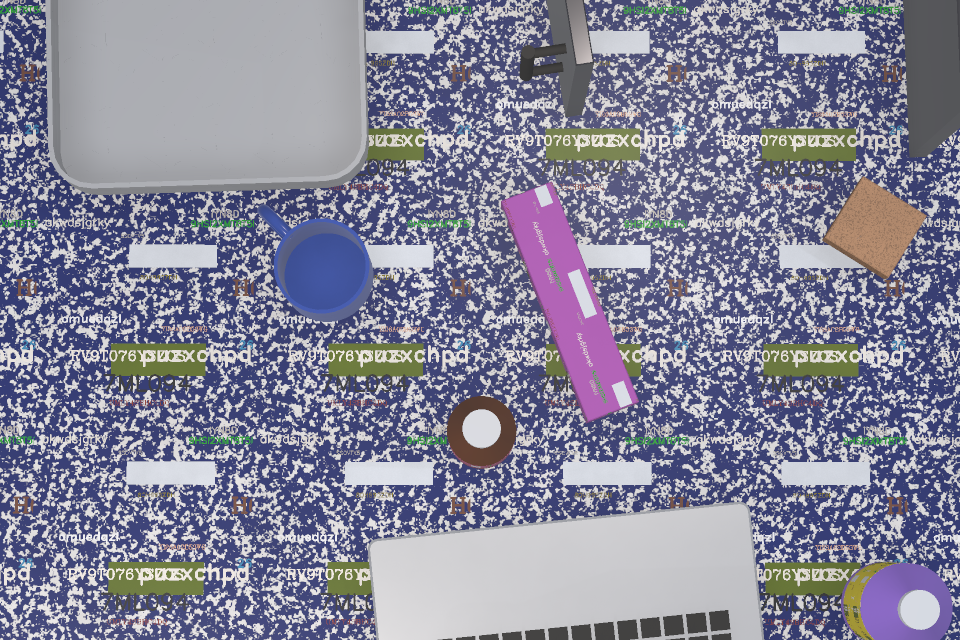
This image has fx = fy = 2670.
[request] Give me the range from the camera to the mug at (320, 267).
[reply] 223 cm
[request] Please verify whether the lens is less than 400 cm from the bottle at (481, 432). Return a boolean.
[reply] True
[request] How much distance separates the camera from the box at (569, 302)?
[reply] 219 cm
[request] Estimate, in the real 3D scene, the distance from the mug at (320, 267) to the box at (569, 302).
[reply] 21 cm
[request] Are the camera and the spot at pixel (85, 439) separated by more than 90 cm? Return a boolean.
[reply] True
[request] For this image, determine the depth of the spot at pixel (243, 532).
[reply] 221 cm
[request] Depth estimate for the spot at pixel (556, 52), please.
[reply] 208 cm
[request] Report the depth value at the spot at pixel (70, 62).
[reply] 224 cm
